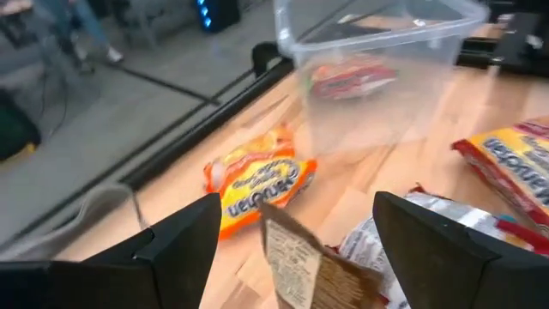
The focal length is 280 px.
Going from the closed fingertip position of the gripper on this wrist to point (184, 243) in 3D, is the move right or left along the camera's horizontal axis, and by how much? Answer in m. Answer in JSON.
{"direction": "left", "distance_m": 0.034}

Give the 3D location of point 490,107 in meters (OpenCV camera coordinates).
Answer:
(0.292, -0.068, 0.375)

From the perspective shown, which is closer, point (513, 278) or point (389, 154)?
point (513, 278)

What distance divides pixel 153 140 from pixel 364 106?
1944 mm

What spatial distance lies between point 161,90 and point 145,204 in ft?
8.169

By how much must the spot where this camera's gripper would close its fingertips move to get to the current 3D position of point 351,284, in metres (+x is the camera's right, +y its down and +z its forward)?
(0.028, 0.046, 0.032)

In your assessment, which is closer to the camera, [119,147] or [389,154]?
[389,154]

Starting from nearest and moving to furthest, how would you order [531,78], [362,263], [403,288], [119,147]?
1. [403,288]
2. [362,263]
3. [531,78]
4. [119,147]

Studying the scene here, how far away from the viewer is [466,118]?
36.6 centimetres

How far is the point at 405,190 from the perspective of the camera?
300mm

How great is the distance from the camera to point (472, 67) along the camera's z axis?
0.453 meters

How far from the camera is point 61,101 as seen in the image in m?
2.689

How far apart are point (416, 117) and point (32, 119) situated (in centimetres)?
318.1

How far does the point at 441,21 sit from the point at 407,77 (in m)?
0.082

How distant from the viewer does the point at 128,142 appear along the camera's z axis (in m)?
2.043

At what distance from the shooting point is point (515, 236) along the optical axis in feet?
0.699

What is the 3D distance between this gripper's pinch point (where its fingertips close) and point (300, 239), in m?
0.055

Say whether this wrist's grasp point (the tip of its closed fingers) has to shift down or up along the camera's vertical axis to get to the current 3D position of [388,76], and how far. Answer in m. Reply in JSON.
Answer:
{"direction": "up", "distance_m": 0.099}

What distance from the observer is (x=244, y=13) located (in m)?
3.849

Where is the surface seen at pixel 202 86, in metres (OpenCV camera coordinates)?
(-0.665, -0.635, 2.487)

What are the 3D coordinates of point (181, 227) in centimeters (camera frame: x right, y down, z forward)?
(-2.5, 1.9, 7.4)

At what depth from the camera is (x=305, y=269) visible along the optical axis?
164 mm

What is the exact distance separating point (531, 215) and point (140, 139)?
7.145 ft

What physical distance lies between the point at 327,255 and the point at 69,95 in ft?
11.262

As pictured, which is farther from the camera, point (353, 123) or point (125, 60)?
point (125, 60)

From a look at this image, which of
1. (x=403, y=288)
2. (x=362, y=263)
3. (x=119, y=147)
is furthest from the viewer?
(x=119, y=147)

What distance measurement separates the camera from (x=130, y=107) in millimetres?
2420
